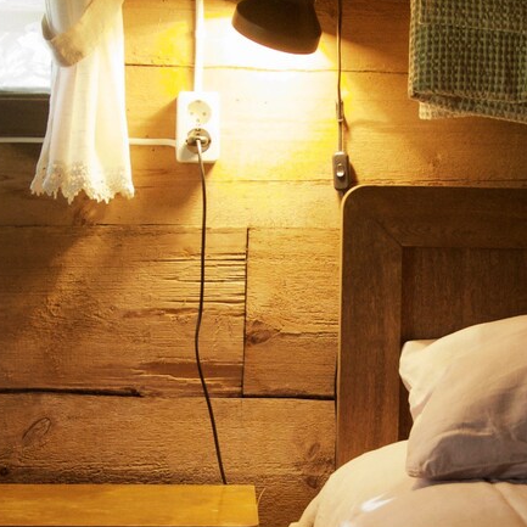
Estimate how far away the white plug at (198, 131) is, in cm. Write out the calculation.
Endpoints: (196, 91), (196, 162)
True span ≈ 11.7 cm
Span in the image = 162 - 91 = 71 px
Focal length ≈ 1010 px
Depth = focal length · true span / span in the image = 1010 · 11.7 / 71 = 166.4 cm
